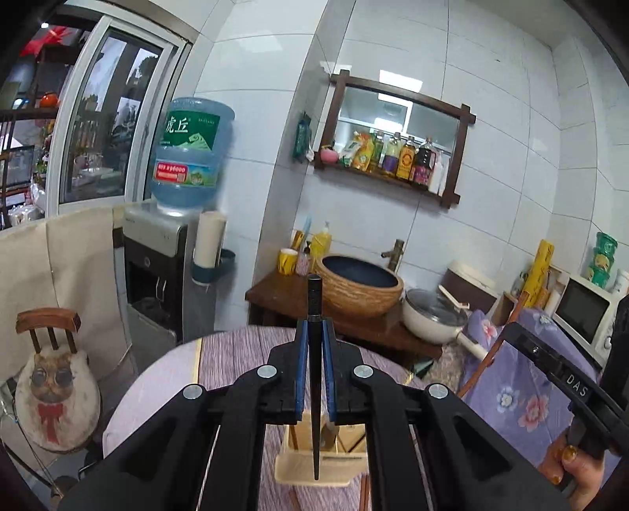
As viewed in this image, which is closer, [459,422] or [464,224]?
[459,422]

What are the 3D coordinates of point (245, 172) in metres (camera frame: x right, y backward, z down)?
(-0.263, -0.832, -0.343)

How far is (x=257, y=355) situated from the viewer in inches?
22.51

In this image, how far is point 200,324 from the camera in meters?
0.911

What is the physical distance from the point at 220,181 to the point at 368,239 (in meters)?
0.751

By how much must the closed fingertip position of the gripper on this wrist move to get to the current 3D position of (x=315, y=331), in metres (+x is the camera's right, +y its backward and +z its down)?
(0.001, 0.015, -0.002)

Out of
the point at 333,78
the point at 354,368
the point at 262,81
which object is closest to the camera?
the point at 354,368

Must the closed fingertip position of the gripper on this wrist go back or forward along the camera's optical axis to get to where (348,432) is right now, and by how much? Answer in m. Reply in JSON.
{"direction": "forward", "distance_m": 0.173}

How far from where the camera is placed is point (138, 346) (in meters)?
0.832

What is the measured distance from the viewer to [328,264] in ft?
3.481

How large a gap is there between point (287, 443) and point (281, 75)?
1.043m

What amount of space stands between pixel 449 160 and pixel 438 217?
30.3cm

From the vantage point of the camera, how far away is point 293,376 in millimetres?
74

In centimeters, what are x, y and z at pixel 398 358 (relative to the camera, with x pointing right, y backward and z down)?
(33.0, -86.7, 37.6)

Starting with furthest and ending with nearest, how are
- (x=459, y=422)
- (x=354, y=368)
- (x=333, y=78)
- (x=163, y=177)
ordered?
1. (x=333, y=78)
2. (x=163, y=177)
3. (x=354, y=368)
4. (x=459, y=422)

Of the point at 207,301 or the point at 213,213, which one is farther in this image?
the point at 207,301

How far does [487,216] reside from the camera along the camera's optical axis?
3.350 ft

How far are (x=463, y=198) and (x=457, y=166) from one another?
17.0cm

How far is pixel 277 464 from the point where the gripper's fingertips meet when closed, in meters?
0.352

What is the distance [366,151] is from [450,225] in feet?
1.840

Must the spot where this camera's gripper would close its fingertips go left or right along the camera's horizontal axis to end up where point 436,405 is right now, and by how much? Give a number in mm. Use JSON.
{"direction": "right", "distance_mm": 35}

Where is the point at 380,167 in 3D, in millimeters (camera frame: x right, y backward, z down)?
(300, -1025, -447)

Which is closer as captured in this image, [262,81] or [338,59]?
[262,81]

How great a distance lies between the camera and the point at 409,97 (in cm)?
91.8

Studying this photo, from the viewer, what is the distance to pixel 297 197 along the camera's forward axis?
117.6cm

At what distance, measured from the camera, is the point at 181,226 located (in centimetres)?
63.8
